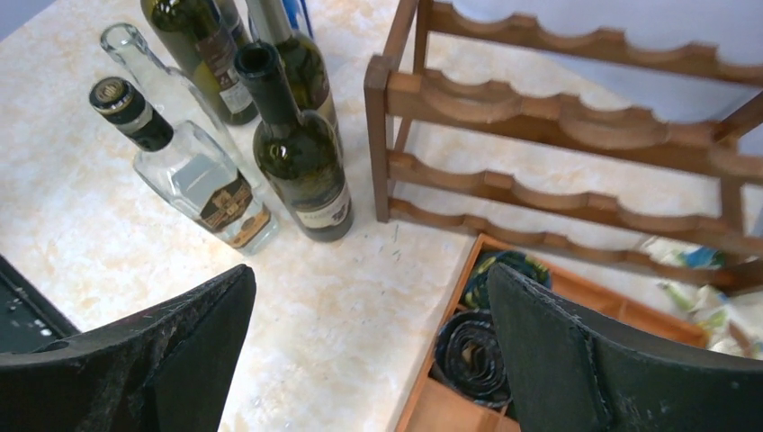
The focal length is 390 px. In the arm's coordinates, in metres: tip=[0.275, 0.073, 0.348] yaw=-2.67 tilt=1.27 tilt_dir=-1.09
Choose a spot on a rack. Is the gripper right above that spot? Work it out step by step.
Rack: pixel (690, 148)
Where the gripper would land: (376, 346)
Error right in the picture ~ 0.206 m
Error up in the picture ~ 0.102 m
Picture right, in the arm's axes = (cos(yaw), sin(yaw)) = (cos(-2.67), sin(-2.67)) = (-0.891, -0.454)
Picture up, in the arm's axes = (-sin(yaw), cos(yaw)) = (0.454, -0.891)
Move = error right * picture right + error up * picture up = 0.206 * (-0.891, -0.454) + 0.102 * (0.454, -0.891) = (-0.137, -0.184) m
Goal = tip + move = (0.275, 0.073) + (-0.137, -0.184) = (0.138, -0.111) m
Length of the move = sqrt((-0.137)**2 + (-0.184)**2) = 0.229 m
Lined up (within 0.02 m)? 0.229 >= 0.02, so no
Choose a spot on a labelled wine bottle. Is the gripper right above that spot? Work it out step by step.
Labelled wine bottle: pixel (186, 22)
Where the gripper would land: (376, 346)
Error right in the picture ~ -0.201 m
Error up in the picture ~ 0.304 m
Picture right, in the arm's axes = (cos(yaw), sin(yaw)) = (cos(-2.67), sin(-2.67)) = (-0.891, -0.454)
Picture up, in the arm's axes = (-sin(yaw), cos(yaw)) = (0.454, -0.891)
Move = error right * picture right + error up * picture up = -0.201 * (-0.891, -0.454) + 0.304 * (0.454, -0.891) = (0.317, -0.180) m
Goal = tip + move = (0.275, 0.073) + (0.317, -0.180) = (0.592, -0.107) m
Length of the move = sqrt(0.317**2 + (-0.180)**2) = 0.365 m
Lined up (within 0.02 m)? 0.365 >= 0.02, so no
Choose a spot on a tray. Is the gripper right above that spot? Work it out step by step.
Tray: pixel (435, 409)
Where the gripper would land: (376, 346)
Error right in the picture ~ 0.066 m
Error up in the picture ~ -0.069 m
Picture right, in the arm's axes = (cos(yaw), sin(yaw)) = (cos(-2.67), sin(-2.67)) = (-0.891, -0.454)
Picture up, in the arm's axes = (-sin(yaw), cos(yaw)) = (0.454, -0.891)
Move = error right * picture right + error up * picture up = 0.066 * (-0.891, -0.454) + (-0.069) * (0.454, -0.891) = (-0.090, 0.032) m
Goal = tip + move = (0.275, 0.073) + (-0.090, 0.032) = (0.185, 0.105) m
Length of the move = sqrt((-0.090)**2 + 0.032**2) = 0.096 m
Lined up (within 0.02 m)? 0.096 >= 0.02, so no
